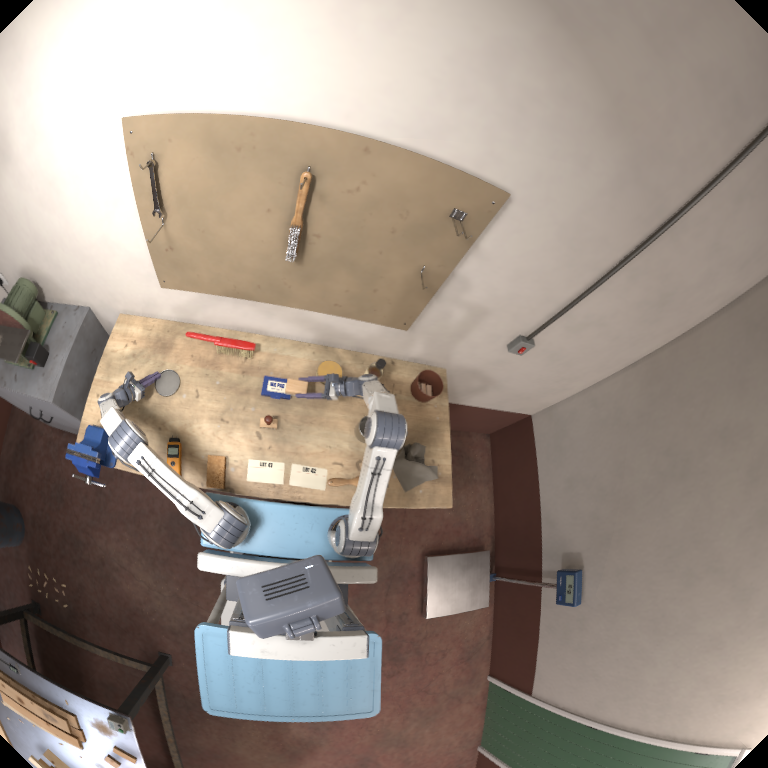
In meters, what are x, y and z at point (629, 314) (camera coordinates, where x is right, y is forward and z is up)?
(0.964, 0.946, 0.273)

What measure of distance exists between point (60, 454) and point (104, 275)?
59.73 inches

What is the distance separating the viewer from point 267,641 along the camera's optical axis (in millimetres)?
361

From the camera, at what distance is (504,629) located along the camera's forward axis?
5.489ft

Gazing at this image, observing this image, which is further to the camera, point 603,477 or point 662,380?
point 603,477

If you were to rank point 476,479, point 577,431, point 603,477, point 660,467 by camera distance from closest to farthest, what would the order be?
point 660,467, point 603,477, point 577,431, point 476,479

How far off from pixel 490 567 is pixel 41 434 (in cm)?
344.8

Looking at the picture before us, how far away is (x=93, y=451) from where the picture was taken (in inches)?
26.74

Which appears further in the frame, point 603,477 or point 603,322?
point 603,477

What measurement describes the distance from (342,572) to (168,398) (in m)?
0.841

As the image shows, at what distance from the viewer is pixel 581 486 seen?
1.486 meters

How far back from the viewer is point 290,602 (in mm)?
353

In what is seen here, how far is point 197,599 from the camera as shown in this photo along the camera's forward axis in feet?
4.293

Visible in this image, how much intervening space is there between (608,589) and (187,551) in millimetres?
2360

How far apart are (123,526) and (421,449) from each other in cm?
184.1

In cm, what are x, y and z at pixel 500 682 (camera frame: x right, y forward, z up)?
(86.3, 145.1, -221.1)

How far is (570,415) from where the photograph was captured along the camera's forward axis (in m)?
1.676

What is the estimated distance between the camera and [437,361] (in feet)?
4.477

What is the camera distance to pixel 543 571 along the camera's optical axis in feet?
5.122

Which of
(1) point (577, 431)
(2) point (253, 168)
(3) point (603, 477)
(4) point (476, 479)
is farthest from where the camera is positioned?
(4) point (476, 479)

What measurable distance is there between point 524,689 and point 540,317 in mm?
2374

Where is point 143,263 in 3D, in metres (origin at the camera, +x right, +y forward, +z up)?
(-0.790, 0.764, 0.396)

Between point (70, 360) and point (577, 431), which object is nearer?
point (70, 360)
